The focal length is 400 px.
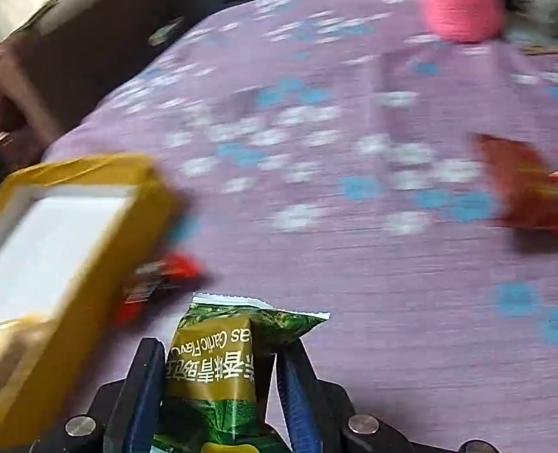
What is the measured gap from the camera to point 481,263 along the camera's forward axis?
0.617 ft

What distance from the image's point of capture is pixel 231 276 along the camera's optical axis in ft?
0.775

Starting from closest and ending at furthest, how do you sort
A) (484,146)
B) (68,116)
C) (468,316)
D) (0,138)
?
(468,316), (484,146), (68,116), (0,138)

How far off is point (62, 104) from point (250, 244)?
4.312 ft

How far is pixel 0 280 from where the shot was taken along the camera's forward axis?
1.020ft

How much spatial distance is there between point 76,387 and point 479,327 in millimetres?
228

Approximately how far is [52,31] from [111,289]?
1.320m

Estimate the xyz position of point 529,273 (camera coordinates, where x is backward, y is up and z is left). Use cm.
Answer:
(-17.4, -2.1, -12.8)

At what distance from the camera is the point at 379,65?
33.0 cm

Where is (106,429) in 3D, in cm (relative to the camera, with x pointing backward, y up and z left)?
(-7.0, -4.2, 3.5)

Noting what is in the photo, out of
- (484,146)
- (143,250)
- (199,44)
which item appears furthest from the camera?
(199,44)

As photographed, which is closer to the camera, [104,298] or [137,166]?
[104,298]

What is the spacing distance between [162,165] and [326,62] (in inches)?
7.72

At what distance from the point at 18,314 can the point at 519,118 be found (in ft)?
1.343

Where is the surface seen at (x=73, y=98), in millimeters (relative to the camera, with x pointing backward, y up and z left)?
(-1270, 478, 726)

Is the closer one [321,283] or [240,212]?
[321,283]

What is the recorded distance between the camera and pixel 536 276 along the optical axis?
0.172 metres

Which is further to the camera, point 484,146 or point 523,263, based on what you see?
point 484,146

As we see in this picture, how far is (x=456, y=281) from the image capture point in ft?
0.613

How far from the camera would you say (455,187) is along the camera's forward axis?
0.225 metres

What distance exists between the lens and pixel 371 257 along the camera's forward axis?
0.701ft

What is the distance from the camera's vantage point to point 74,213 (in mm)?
342

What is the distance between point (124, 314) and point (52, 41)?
1333mm
